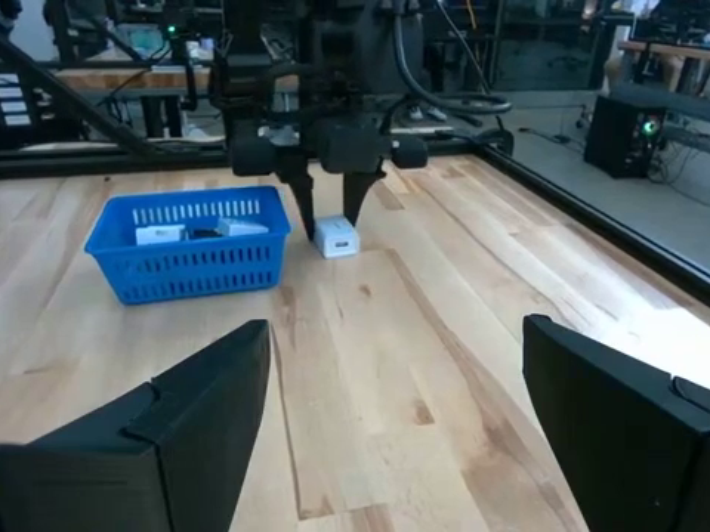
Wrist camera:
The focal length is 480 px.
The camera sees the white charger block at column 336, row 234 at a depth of 465 mm.
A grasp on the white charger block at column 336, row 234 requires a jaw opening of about 42 mm.
